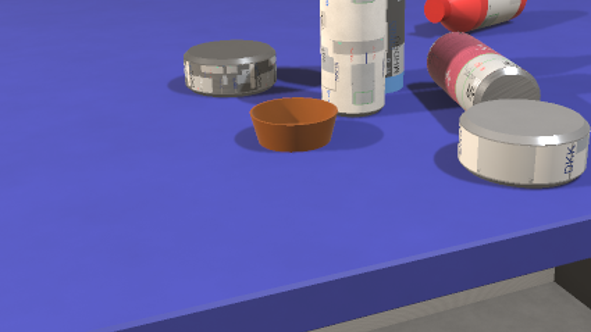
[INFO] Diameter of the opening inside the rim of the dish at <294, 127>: 6.2 cm
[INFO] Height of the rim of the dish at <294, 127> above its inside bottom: 1.9 cm
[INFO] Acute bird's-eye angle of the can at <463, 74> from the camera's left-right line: 84°
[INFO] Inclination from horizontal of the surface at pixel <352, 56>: 90°
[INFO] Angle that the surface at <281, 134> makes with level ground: 76°
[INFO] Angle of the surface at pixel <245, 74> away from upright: 0°
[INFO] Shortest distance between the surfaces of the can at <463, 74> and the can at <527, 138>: 1.1 cm
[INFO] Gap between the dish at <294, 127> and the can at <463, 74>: 9.9 cm
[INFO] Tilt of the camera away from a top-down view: 67°
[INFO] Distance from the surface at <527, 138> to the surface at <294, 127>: 16.1 cm
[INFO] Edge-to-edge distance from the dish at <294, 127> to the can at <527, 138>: 9.1 cm
